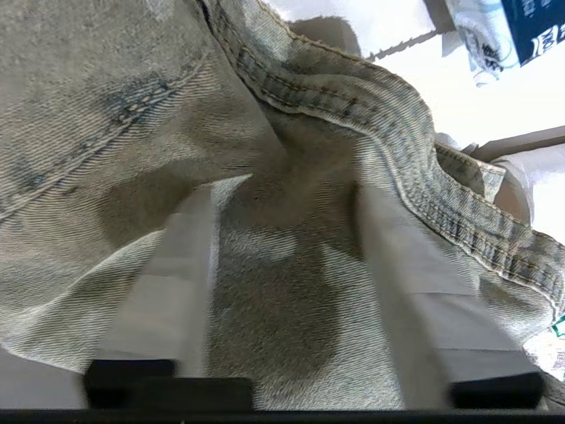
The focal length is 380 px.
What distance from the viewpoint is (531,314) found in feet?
0.558

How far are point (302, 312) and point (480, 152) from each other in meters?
0.147

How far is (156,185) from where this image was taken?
0.462 feet

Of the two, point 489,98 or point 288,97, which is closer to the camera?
point 288,97

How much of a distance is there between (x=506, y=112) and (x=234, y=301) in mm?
175

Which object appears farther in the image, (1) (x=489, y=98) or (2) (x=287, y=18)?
(1) (x=489, y=98)

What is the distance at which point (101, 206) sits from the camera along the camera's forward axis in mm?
136

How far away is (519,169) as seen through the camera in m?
0.225

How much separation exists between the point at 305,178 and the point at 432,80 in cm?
8.2

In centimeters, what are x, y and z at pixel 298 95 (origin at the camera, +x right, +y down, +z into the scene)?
(0.6, -4.4, 14.6)

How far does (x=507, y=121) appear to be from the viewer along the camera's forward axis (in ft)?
0.711

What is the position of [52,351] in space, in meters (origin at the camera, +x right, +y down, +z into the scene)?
(-0.087, 0.053, 0.137)

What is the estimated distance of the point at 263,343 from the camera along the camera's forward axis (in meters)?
0.148

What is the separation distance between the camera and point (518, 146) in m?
0.233

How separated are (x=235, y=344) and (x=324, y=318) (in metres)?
0.036

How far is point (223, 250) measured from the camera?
150mm

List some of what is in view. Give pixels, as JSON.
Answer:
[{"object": "jeans", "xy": [49, 117]}]
